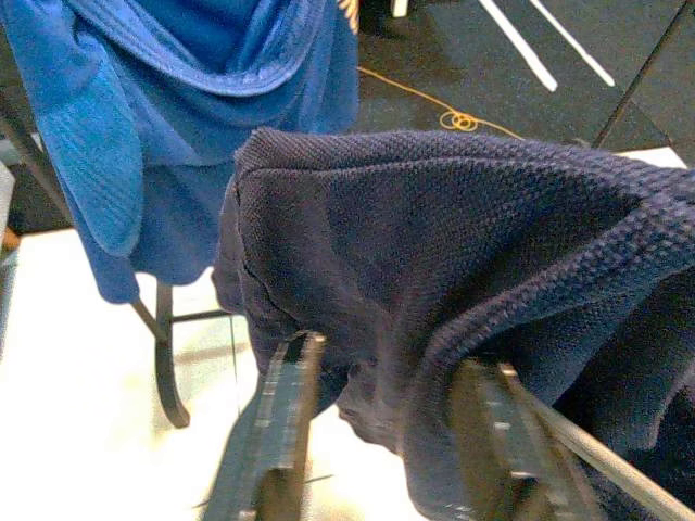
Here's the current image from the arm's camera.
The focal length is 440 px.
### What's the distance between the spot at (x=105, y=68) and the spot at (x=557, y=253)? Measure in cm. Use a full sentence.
The actual distance between the spot at (x=105, y=68) and the spot at (x=557, y=253) is close to 28.4 centimetres.

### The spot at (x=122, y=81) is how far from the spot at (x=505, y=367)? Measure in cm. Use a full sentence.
Taking depth into account, the spot at (x=505, y=367) and the spot at (x=122, y=81) are 28.5 centimetres apart.

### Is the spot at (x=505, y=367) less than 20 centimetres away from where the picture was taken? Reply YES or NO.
YES

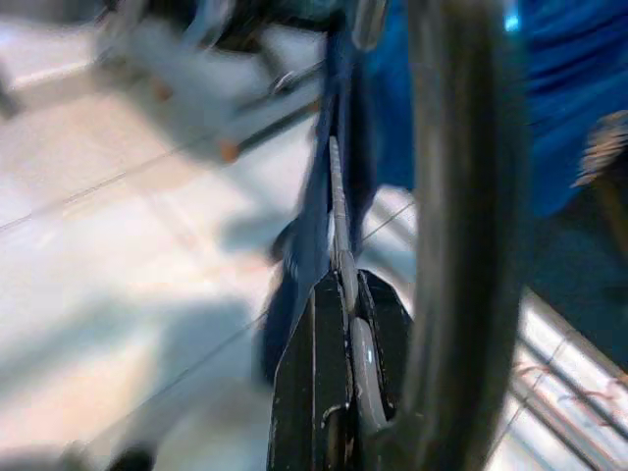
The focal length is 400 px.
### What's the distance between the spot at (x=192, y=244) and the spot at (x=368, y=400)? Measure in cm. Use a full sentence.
The actual distance between the spot at (x=192, y=244) and the spot at (x=368, y=400) is close to 93.2 centimetres.

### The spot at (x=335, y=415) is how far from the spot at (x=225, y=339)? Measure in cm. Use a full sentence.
Taking depth into account, the spot at (x=225, y=339) and the spot at (x=335, y=415) are 83.7 centimetres apart.

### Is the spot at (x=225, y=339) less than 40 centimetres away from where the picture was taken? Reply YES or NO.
NO

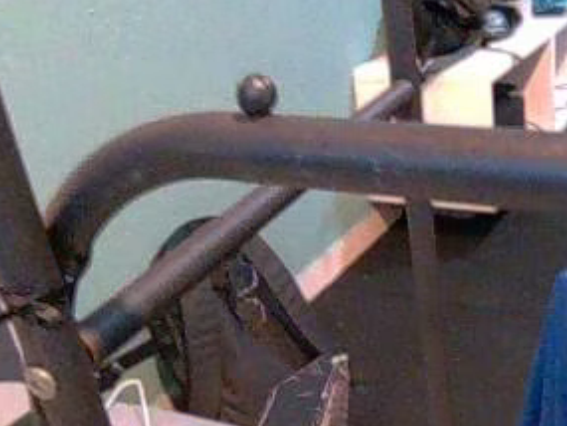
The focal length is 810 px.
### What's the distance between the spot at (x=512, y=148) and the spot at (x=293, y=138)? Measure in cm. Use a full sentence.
The actual distance between the spot at (x=512, y=148) and the spot at (x=293, y=138) is close to 5.2 centimetres.

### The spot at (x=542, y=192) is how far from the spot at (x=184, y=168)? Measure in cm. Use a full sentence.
Taking depth into account, the spot at (x=184, y=168) and the spot at (x=542, y=192) are 9.4 centimetres apart.

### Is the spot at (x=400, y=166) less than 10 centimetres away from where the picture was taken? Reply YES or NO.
NO

